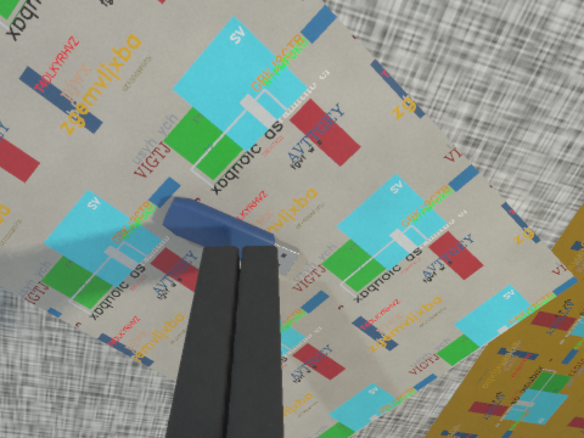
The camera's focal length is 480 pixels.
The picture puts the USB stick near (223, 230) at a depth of 18.0 cm.
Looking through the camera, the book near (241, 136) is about 17.0 cm away.
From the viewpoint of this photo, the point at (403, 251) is 20.2 cm away.
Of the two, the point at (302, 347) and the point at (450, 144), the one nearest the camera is the point at (450, 144).
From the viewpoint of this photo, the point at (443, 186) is 18.8 cm away.
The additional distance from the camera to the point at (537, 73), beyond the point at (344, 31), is 4.1 cm.
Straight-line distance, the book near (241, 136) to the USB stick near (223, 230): 3.6 cm.
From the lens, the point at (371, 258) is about 20.2 cm away.
